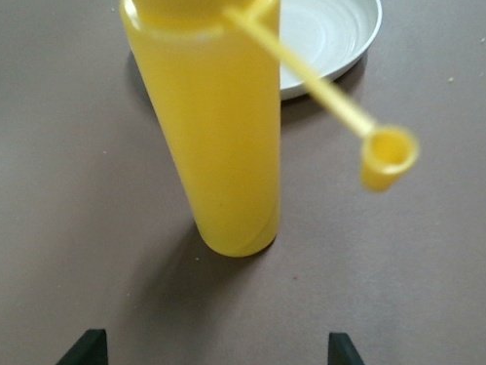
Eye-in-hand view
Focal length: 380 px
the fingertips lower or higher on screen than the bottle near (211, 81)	lower
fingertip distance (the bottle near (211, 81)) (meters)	0.110
